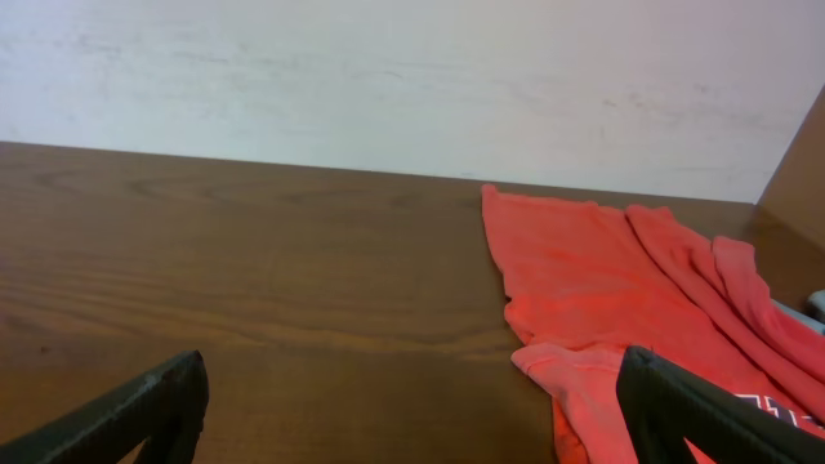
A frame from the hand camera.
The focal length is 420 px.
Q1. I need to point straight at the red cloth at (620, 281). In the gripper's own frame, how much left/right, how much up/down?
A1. Go 21 cm right and 15 cm down.

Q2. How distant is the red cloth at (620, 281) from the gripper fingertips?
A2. Estimated at 38 cm.

